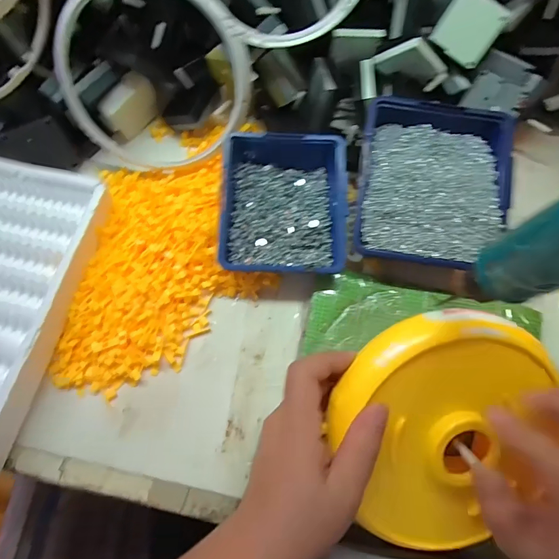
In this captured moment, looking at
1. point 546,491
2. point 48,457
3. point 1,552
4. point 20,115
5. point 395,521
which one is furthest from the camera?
point 1,552

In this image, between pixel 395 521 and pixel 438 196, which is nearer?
pixel 395 521

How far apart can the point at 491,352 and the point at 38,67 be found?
488 mm

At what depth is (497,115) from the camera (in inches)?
14.61

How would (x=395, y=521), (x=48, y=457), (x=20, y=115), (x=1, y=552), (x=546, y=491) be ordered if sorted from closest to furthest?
(x=546, y=491) → (x=395, y=521) → (x=48, y=457) → (x=20, y=115) → (x=1, y=552)

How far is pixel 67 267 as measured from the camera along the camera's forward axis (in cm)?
34.7

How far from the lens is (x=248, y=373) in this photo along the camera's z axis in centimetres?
36.9

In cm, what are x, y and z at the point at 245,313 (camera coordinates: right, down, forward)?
(-3.5, 3.4, 38.7)

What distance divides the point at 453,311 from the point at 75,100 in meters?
0.394

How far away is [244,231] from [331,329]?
0.129m

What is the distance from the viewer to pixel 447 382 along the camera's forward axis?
264 mm

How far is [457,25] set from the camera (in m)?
0.375

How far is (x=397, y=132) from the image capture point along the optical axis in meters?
0.390

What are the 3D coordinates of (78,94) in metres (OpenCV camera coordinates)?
(-0.198, -0.182, 0.366)

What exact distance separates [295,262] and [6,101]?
0.344 metres

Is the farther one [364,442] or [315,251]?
[315,251]

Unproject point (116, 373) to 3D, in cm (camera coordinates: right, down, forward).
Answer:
(-14.9, 8.6, 35.4)

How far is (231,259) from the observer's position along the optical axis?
0.370m

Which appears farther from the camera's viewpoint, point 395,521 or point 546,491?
point 395,521

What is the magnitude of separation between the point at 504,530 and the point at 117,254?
38.0cm

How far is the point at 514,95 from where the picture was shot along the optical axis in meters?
0.392

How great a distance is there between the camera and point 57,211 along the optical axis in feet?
1.295

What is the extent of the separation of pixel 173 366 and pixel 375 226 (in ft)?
0.769
